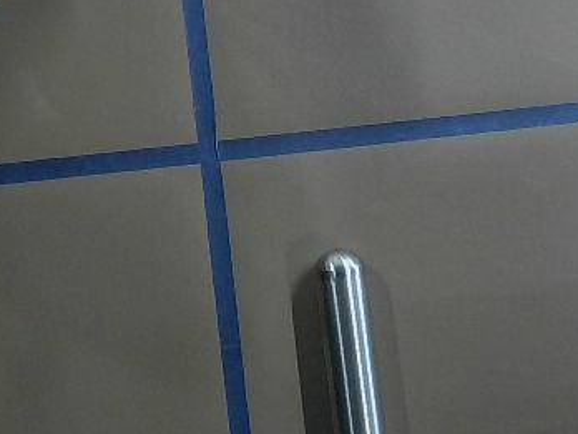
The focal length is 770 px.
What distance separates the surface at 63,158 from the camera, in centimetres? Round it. About 37 centimetres
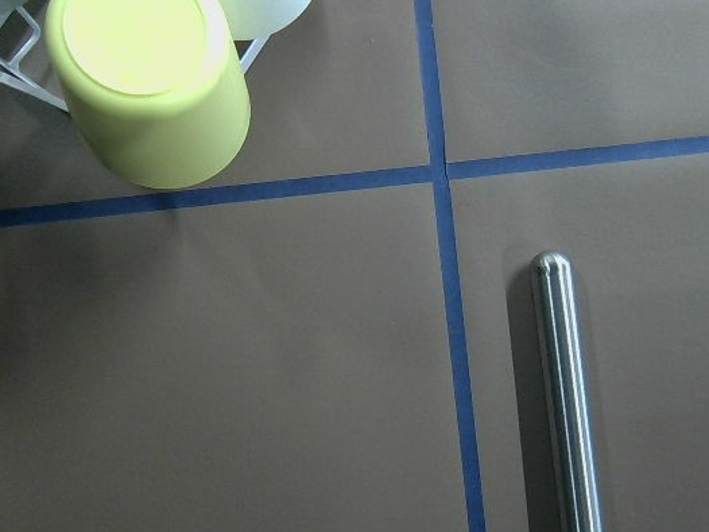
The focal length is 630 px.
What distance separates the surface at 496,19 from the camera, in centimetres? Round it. About 36 centimetres
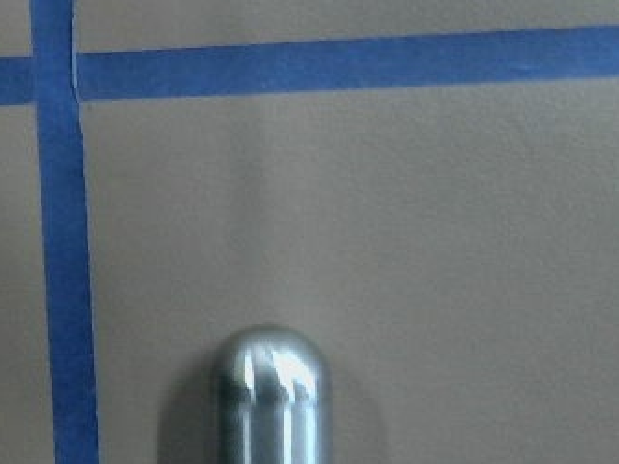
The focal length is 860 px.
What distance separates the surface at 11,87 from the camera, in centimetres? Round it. About 17 centimetres
